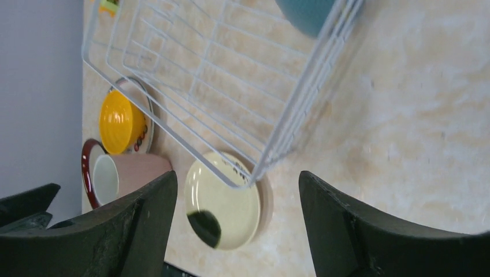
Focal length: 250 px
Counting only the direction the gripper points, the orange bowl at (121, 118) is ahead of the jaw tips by 27.5 cm.
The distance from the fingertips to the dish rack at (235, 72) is 26.7 cm.
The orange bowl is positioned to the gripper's left.
